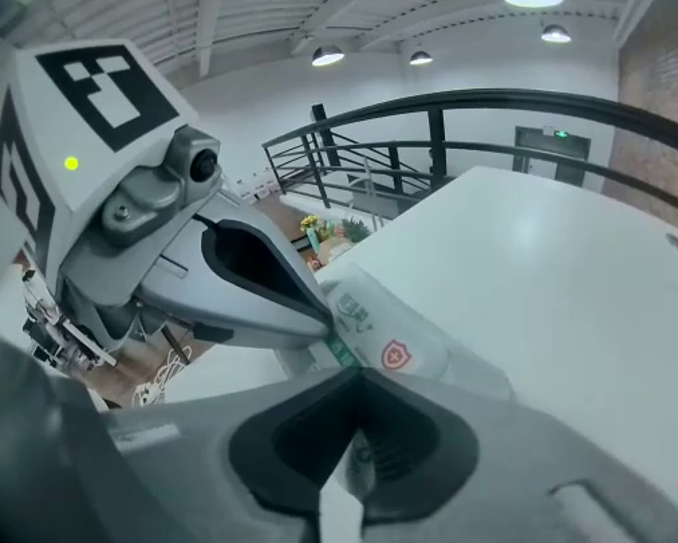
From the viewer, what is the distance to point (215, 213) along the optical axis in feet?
0.378

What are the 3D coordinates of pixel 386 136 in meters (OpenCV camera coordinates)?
(1.202, -3.616, 4.675)

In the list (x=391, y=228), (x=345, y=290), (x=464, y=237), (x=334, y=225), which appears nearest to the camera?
(x=345, y=290)

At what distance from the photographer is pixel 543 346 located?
122 mm

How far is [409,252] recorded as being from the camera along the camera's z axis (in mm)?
269

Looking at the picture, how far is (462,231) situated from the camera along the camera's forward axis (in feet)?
0.876

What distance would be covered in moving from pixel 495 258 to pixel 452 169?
19.981ft

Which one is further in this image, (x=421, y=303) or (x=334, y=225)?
(x=334, y=225)

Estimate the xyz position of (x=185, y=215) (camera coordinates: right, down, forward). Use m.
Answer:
(-0.086, -0.030, 0.098)

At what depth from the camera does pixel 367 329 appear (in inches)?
4.82

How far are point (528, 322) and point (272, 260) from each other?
233 millimetres

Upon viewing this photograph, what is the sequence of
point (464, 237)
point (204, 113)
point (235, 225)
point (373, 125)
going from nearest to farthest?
point (235, 225)
point (464, 237)
point (204, 113)
point (373, 125)

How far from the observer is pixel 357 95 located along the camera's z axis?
4162mm

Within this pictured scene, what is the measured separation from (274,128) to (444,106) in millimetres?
4298

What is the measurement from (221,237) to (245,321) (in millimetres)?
60

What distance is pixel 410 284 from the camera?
0.229 meters

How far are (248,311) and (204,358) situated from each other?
0.713 feet

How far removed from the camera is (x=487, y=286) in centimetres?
19.0

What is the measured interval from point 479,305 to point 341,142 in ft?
15.062

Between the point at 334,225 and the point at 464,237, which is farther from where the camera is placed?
the point at 334,225

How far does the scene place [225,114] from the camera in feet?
10.308

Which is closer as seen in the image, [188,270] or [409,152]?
[188,270]

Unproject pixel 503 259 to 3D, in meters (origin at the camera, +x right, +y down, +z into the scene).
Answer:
(0.205, -0.014, 0.207)
